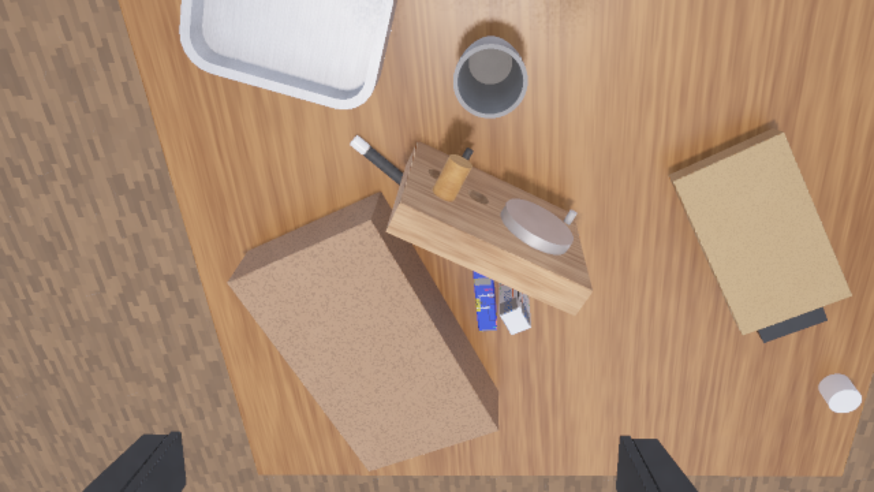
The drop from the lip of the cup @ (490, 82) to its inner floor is 5.1 cm.
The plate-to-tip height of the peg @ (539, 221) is 0.8 cm.
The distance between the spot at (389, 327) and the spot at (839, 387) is 38.6 cm.
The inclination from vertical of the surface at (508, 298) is 0°.
